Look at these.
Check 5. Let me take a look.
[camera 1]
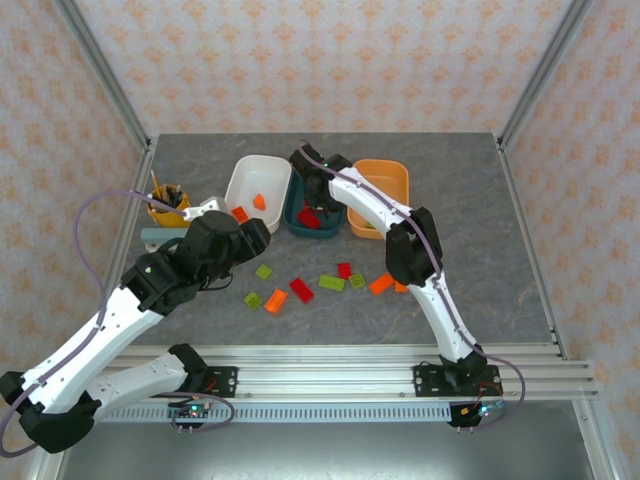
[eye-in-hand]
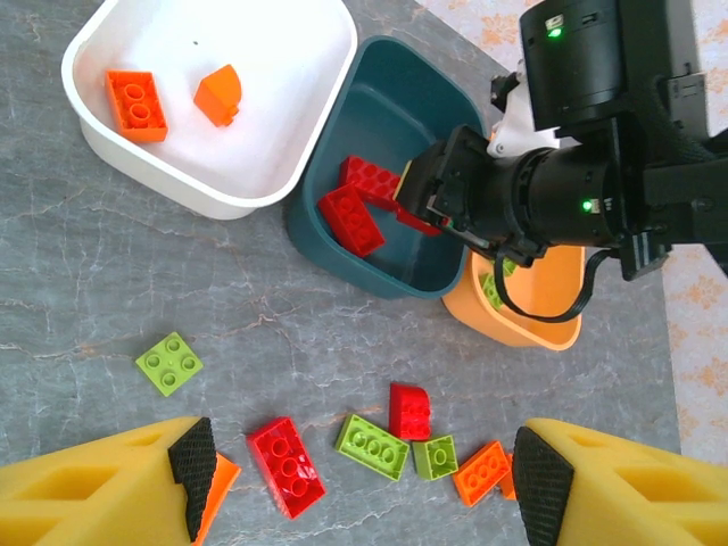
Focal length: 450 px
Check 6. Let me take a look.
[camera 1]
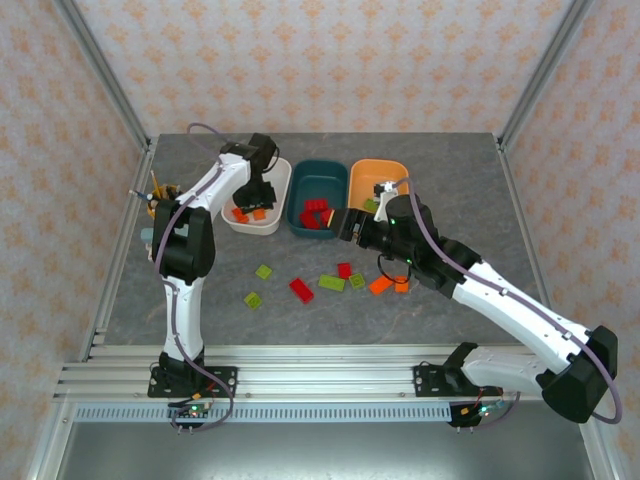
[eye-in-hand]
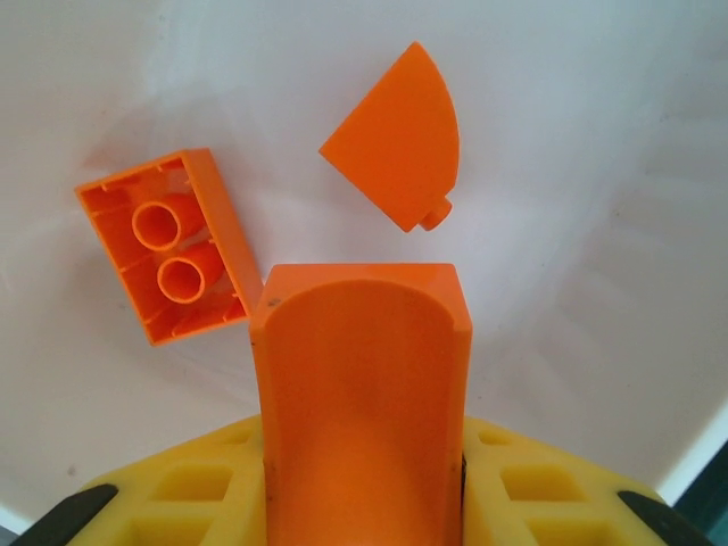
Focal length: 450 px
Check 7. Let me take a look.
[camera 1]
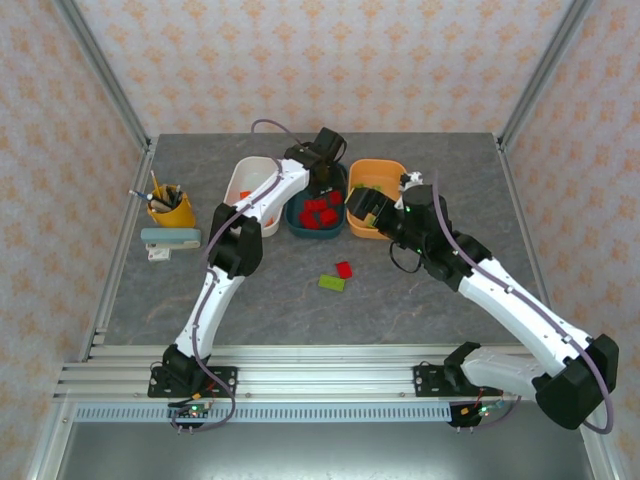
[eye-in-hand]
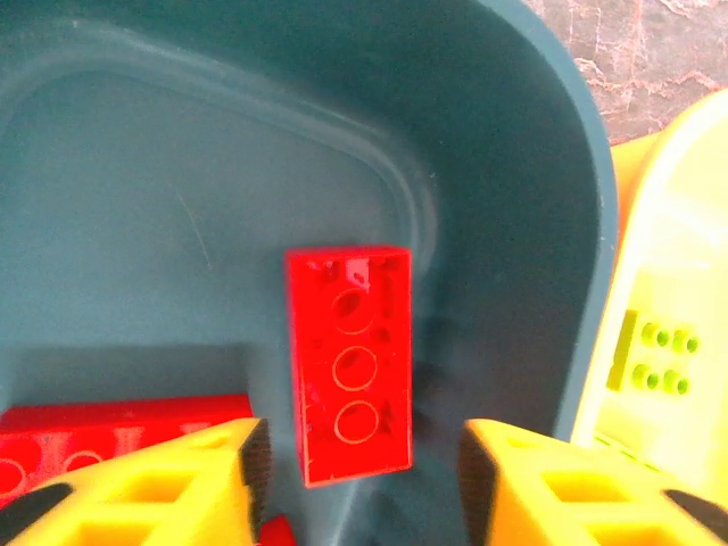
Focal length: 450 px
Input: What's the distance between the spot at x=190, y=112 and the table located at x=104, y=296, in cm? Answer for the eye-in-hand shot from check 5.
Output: 16.6 cm
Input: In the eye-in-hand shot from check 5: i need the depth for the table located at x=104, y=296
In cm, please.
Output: 30.5 cm
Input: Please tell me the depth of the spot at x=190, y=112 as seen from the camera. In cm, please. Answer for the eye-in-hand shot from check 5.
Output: 36.9 cm
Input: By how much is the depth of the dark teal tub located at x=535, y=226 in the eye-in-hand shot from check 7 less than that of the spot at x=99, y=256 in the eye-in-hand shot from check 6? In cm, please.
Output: 2.9 cm
